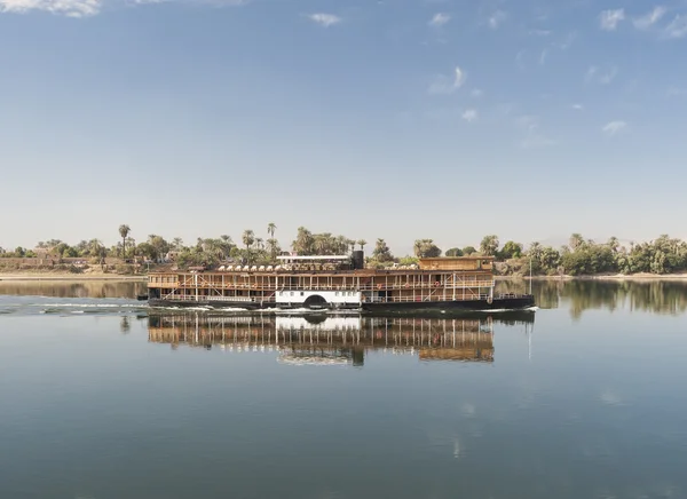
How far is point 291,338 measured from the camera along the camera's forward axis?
57688 millimetres

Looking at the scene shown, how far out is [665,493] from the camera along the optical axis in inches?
866

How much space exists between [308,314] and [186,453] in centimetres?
5125

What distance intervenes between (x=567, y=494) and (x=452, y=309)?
53489 millimetres

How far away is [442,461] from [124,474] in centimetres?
1547

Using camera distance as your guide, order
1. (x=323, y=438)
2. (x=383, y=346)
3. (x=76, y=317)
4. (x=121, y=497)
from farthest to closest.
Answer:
(x=76, y=317)
(x=383, y=346)
(x=323, y=438)
(x=121, y=497)

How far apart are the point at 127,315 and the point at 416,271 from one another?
1765 inches

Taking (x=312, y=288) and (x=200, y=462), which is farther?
(x=312, y=288)

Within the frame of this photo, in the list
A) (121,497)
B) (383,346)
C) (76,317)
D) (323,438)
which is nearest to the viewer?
(121,497)

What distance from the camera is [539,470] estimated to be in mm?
23984

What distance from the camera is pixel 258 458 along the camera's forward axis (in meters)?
25.2

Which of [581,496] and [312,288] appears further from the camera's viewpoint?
[312,288]

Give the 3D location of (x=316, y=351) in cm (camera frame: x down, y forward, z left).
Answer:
(1039, 5044, 273)

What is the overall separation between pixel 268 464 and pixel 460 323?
46.6m

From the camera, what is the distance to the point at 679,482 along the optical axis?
22938 mm

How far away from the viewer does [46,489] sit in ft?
73.7

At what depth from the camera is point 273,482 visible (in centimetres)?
2286

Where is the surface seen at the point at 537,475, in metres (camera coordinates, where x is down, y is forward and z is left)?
(10.71, 23.55, -9.19)

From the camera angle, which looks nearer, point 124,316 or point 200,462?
point 200,462

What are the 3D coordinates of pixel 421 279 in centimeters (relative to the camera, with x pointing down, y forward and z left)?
(471, 7719, -1217)

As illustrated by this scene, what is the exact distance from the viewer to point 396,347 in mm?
52156

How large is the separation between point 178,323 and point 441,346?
3677 cm

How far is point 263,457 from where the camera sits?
25.3m
